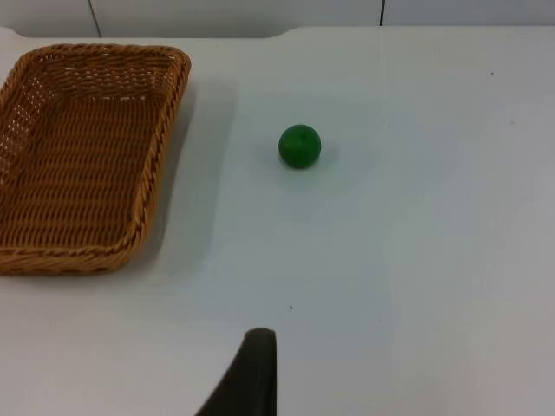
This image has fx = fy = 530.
1. How far into the scene is the spot at (83, 18), counting from the camera?
(a) 46.6 cm
(b) 74.9 cm
b
2. How far do you reckon the spot at (495, 250) is from the spot at (85, 335)?
(a) 36.0 cm
(b) 22.7 cm
a
3. If you measured straight from the spot at (18, 280) to the spot at (299, 99) with a ruler, what would you get?
(a) 73.1 cm
(b) 35.9 cm
b
4. What's the distance to the spot at (18, 280) from the camera position?
(a) 47.5 cm
(b) 23.8 cm
(c) 189.2 cm
(d) 94.8 cm
a
